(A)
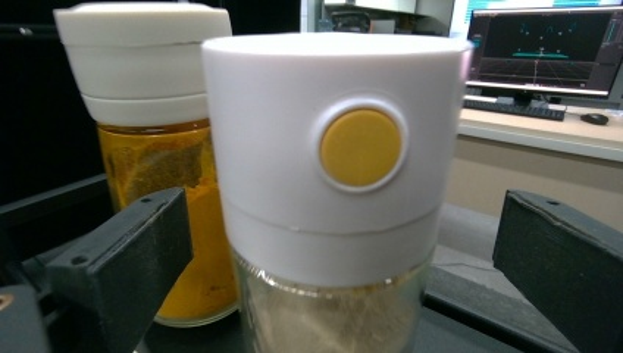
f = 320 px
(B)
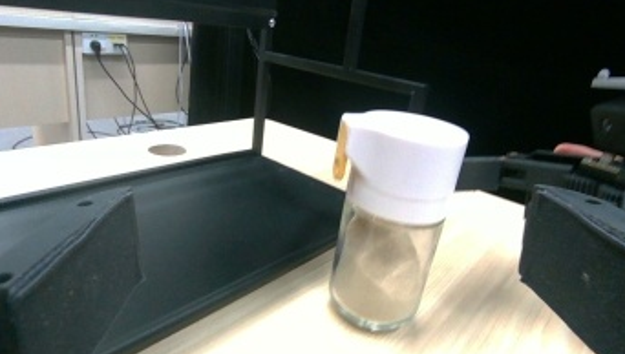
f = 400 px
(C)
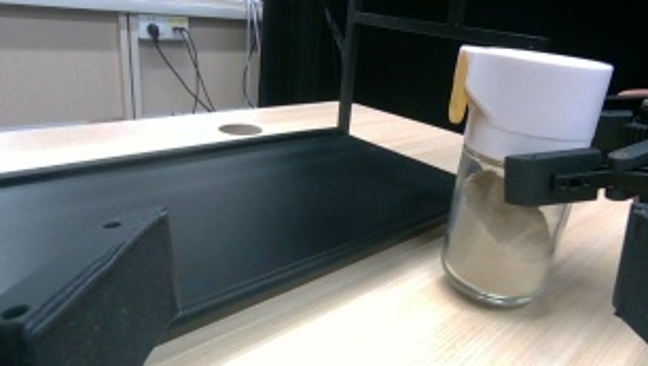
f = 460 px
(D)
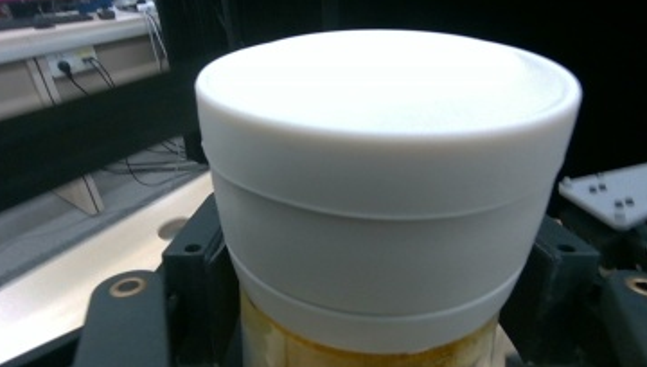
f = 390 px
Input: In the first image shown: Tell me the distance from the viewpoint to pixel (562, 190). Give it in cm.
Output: The distance from the camera to pixel (562, 190) comes out to 122 centimetres.
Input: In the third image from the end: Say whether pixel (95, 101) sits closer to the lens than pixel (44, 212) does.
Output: No.
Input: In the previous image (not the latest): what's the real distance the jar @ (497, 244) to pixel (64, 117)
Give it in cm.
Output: Measured in 3D, the distance from the jar @ (497, 244) to pixel (64, 117) is 159 centimetres.
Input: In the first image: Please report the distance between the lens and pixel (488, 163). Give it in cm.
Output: As far as I can tell, pixel (488, 163) is 132 centimetres from the camera.
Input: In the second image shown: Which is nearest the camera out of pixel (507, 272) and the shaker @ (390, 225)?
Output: For pixel (507, 272) versus the shaker @ (390, 225), closer to the camera is the shaker @ (390, 225).
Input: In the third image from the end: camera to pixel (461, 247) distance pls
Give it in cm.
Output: In camera coordinates, pixel (461, 247) has a depth of 39 centimetres.
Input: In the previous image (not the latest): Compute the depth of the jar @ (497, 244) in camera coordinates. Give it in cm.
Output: The jar @ (497, 244) is at a depth of 22 centimetres.
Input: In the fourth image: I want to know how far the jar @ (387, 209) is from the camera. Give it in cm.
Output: The estimated depth of the jar @ (387, 209) from the camera is 5 centimetres.
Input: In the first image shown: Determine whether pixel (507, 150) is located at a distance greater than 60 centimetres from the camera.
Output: Yes.
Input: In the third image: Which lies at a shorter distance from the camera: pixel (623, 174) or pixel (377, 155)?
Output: Checking pixel (623, 174) against pixel (377, 155), the one with less depth is pixel (623, 174).
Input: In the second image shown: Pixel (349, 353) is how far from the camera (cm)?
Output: In camera coordinates, pixel (349, 353) has a depth of 24 centimetres.
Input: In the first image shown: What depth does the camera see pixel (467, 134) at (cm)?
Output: From the lens, pixel (467, 134) is about 132 centimetres away.
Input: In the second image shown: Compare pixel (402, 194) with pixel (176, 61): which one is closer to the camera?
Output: Between pixel (402, 194) and pixel (176, 61), the one that comes first in depth is pixel (402, 194).
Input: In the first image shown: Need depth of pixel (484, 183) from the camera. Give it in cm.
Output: From where the picture was taken, pixel (484, 183) is about 136 centimetres away.
